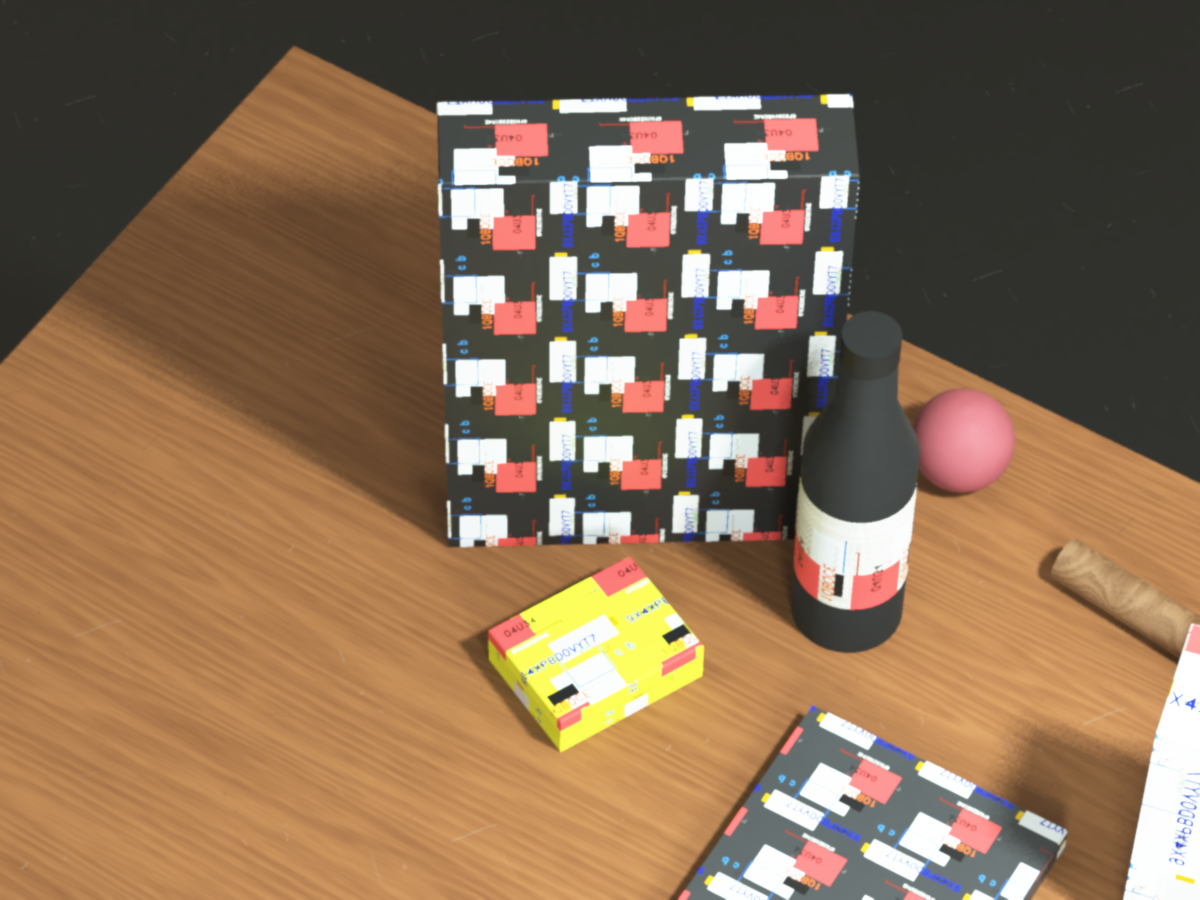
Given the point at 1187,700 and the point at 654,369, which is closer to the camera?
the point at 1187,700

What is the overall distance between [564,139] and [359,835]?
381 mm

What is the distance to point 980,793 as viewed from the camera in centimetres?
226.7

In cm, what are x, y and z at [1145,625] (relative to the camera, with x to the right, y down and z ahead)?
(28.9, 9.3, 233.0)

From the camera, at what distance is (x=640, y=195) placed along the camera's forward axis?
215.4 centimetres

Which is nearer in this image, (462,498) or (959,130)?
(462,498)

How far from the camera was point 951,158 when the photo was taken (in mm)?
3452

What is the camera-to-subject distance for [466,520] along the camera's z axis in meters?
2.359

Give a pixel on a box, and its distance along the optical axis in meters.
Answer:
(595, 653), 2.302 meters

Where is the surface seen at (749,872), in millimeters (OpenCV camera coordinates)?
(76, 215, 2237)

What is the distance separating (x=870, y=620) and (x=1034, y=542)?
0.121 metres

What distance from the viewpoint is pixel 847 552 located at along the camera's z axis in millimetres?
2268

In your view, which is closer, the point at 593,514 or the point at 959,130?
the point at 593,514

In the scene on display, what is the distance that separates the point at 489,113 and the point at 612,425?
20.9 cm

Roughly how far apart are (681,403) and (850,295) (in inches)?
43.06

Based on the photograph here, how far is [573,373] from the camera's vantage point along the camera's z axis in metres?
2.263

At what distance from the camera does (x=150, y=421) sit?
2.429 m

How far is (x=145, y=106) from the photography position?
347.6cm
